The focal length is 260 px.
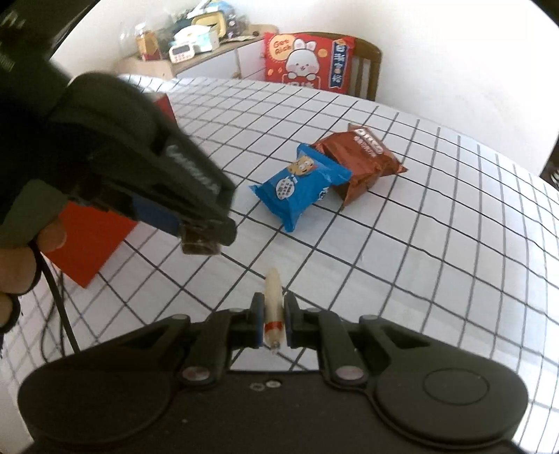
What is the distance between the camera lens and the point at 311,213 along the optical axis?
0.826 ft

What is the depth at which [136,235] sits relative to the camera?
0.26 metres

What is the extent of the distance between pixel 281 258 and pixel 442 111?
3.290 ft

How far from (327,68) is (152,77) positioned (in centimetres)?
60.9

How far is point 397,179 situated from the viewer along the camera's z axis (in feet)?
0.89

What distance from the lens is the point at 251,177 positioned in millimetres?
293

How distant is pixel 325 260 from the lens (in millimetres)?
219

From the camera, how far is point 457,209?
9.40 inches

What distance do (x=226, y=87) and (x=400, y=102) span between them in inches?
29.57

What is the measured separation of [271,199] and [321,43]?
869mm

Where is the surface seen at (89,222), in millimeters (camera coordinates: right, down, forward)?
(-181, -16, 208)

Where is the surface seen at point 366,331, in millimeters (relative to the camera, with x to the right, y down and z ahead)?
(30, 31, 79)

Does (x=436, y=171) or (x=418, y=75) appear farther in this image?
(x=418, y=75)

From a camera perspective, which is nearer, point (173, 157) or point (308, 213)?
point (173, 157)

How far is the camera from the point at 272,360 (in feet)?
0.57

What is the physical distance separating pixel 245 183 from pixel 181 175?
0.21 m

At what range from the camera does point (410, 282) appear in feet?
0.65

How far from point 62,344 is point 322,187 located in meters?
0.30

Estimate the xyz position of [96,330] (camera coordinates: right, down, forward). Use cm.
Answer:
(-16.7, 8.6, 19.2)

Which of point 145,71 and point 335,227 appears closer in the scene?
point 335,227

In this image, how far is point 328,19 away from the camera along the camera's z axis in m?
0.73

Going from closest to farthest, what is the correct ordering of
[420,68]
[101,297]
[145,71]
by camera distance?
[101,297], [145,71], [420,68]

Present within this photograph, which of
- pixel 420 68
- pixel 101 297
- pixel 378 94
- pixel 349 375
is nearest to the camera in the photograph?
pixel 349 375
